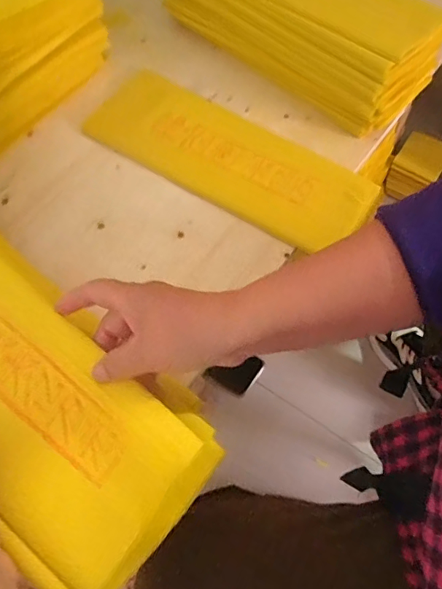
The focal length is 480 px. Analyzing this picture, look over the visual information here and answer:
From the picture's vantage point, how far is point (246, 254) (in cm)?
52.2

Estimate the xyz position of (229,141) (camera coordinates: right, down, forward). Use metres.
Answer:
(0.014, -0.187, 0.573)

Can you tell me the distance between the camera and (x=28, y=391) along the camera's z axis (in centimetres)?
36.1

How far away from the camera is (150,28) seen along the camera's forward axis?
0.690 m

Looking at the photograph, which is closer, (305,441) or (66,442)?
(66,442)

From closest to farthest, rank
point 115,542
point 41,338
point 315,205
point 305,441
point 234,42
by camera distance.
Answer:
point 115,542 < point 41,338 < point 315,205 < point 234,42 < point 305,441

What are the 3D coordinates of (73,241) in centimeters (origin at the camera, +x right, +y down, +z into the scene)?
(-16.0, -6.1, 55.5)

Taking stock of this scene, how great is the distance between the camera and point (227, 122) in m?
0.582

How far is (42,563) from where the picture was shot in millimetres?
311

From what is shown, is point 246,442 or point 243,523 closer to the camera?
point 243,523

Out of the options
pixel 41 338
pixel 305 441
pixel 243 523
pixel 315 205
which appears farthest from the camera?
pixel 305 441

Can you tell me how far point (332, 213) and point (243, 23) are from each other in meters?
0.263

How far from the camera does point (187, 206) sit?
55.2 centimetres

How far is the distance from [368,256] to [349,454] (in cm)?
60.3

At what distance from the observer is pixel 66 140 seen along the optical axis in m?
0.617

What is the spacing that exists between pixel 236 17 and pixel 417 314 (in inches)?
17.98

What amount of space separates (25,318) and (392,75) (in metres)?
0.421

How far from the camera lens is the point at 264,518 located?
41.7 cm

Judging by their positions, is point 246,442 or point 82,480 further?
point 246,442

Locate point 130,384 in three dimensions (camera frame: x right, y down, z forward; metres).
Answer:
(-0.059, 0.060, 0.340)

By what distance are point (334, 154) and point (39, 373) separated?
42.1 cm

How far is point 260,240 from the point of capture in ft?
1.719

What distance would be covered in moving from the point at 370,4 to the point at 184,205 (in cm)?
31.5
